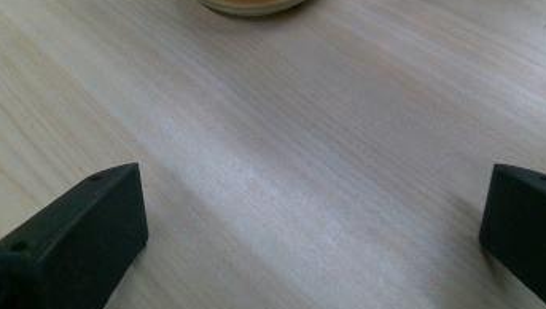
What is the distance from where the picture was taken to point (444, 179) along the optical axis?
0.082 m

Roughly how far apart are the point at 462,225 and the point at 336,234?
1.13 inches

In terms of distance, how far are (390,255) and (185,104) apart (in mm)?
64

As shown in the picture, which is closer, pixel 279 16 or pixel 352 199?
pixel 352 199

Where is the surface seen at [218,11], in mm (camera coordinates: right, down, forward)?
(-17, -45, 109)

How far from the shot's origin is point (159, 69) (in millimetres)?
100

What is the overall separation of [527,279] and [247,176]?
5.9cm

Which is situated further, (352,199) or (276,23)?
(276,23)

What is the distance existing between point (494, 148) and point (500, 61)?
0.099ft

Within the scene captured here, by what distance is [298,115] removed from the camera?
3.60 inches

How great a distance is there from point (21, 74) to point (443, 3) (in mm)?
129

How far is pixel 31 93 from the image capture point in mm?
97

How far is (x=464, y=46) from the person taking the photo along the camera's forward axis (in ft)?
0.330

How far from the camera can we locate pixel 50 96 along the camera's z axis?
0.316 ft

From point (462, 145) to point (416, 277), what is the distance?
3.6cm

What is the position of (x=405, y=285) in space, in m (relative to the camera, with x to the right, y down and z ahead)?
(0.028, 0.028, 0.072)

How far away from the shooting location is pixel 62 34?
10.7 cm

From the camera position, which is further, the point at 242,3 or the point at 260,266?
the point at 242,3

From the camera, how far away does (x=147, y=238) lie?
0.077 m

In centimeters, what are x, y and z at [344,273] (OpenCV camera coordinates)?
(1.5, 2.5, 7.3)

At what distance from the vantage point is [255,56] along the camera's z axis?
0.331 feet
